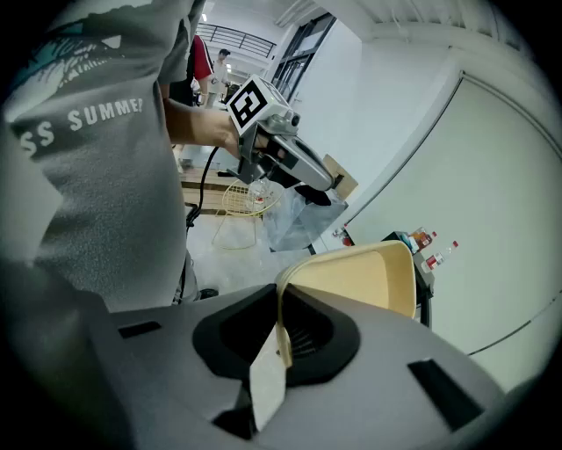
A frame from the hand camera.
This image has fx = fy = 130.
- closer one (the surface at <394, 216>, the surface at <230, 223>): surface at <394, 216>
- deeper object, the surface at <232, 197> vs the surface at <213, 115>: surface at <232, 197>
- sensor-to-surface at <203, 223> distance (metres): 1.3
